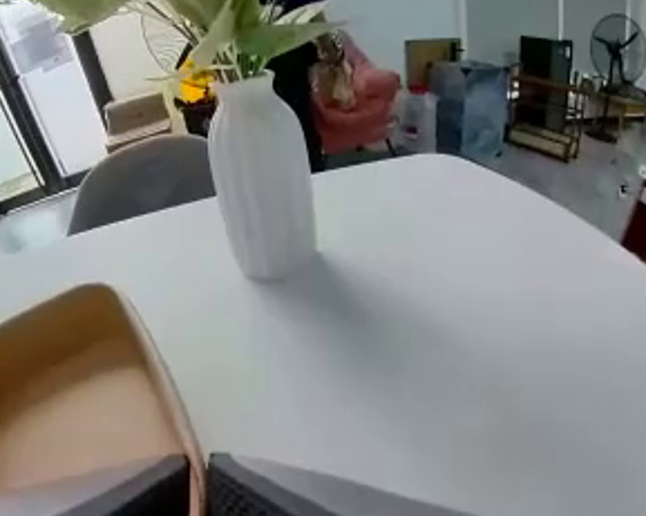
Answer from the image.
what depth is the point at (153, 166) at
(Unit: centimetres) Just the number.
50.8
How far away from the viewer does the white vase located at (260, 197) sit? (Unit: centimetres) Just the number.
19.2
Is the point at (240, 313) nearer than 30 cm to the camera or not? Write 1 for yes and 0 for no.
1
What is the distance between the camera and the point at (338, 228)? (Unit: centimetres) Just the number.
28.5
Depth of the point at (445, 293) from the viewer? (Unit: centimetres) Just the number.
22.0
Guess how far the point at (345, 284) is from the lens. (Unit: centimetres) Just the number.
22.8
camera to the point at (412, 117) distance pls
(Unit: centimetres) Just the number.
261.0
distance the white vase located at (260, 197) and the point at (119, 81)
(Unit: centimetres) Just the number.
318.2
